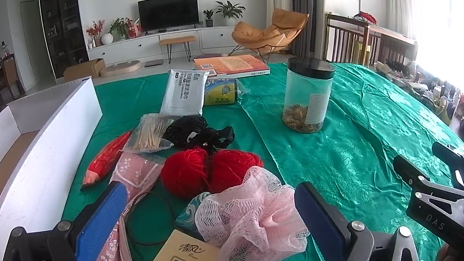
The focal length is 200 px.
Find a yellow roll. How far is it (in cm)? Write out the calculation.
Position in the image: (221, 93)
Opposite edges: (220, 79), (221, 104)
Apparent size = sqrt((221 - 220)**2 + (104 - 79)**2) = 25 px
Actual size ~ 5.3 cm
Distance from the camera = focal length * actual size / apparent size = 200 * 5.3 / 25 = 42.4 cm
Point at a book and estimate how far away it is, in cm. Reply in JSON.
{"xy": [233, 66], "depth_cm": 57.1}
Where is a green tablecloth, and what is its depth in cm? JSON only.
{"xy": [352, 162], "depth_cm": 25.1}
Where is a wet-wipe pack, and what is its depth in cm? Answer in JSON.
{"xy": [184, 91], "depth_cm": 36.7}
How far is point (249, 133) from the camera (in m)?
0.333
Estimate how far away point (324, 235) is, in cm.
6.7
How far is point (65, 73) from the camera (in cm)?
226.4
